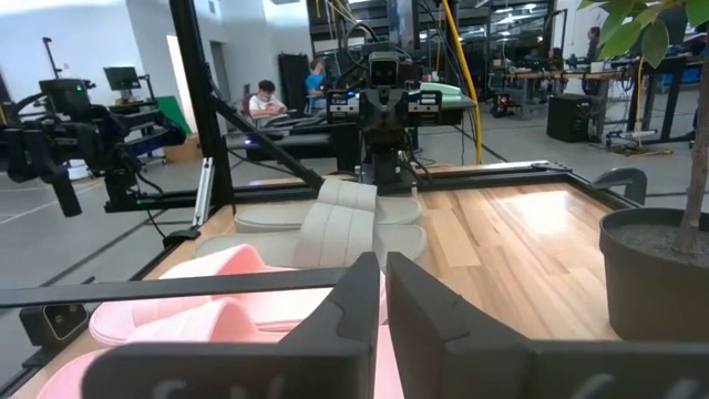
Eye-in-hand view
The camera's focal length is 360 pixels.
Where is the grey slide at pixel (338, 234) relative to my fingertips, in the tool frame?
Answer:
left: 2.5 centimeters, then down: 10.1 centimeters, then forward: 23.1 centimeters
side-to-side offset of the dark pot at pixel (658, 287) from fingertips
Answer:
right: 22.3 centimeters
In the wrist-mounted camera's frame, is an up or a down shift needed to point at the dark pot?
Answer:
down
